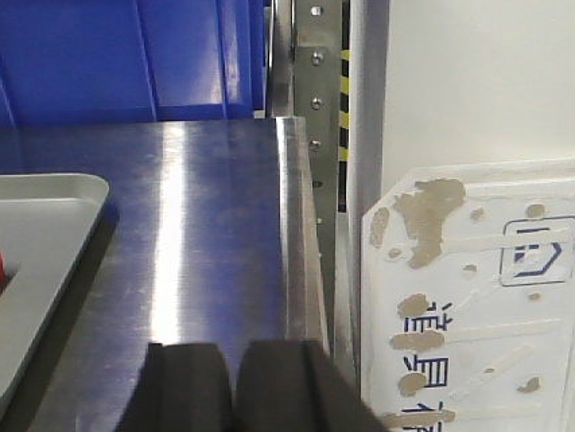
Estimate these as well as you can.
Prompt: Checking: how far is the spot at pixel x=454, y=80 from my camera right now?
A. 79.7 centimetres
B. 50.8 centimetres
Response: A.

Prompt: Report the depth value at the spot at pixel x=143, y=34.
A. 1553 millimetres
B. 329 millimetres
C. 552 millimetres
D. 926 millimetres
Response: C.

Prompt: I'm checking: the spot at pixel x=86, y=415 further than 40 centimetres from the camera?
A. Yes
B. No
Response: B.

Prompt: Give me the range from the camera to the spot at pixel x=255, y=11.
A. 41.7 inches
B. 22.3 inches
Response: B.

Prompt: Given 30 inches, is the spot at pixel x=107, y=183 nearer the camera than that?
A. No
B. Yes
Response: B.

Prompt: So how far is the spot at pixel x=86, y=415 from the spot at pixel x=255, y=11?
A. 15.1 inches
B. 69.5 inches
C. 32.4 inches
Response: A.

